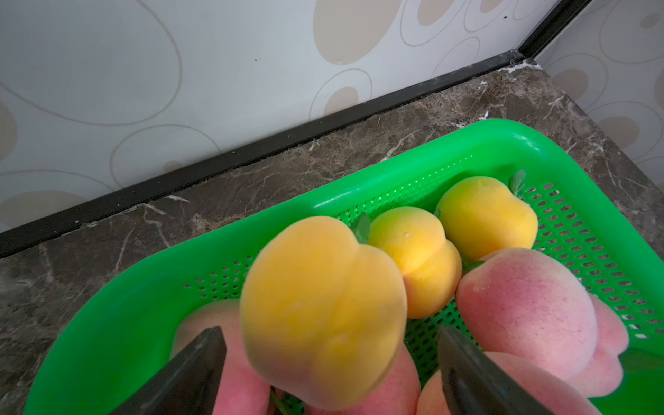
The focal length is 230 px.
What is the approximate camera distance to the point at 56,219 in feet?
0.73

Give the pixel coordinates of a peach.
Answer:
[323,308]

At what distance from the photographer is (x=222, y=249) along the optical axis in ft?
0.42

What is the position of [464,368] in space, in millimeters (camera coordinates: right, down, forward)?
(44, 50, 76)

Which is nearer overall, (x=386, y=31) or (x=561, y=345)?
(x=561, y=345)

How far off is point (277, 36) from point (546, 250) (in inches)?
12.02

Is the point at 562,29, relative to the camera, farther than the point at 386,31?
Yes

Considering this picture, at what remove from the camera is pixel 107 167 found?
222 millimetres

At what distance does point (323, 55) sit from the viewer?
25.2 cm

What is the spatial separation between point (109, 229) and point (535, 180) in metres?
0.38

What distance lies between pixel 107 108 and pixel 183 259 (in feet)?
0.51

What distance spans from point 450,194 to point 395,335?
155 mm

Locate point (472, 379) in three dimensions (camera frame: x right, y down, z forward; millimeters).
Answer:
(45, 51, 73)

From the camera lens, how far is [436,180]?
207 mm

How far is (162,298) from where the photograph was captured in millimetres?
128

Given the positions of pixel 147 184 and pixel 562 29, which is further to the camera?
pixel 562 29

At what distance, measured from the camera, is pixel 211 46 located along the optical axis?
0.621ft

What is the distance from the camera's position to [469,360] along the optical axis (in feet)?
0.24
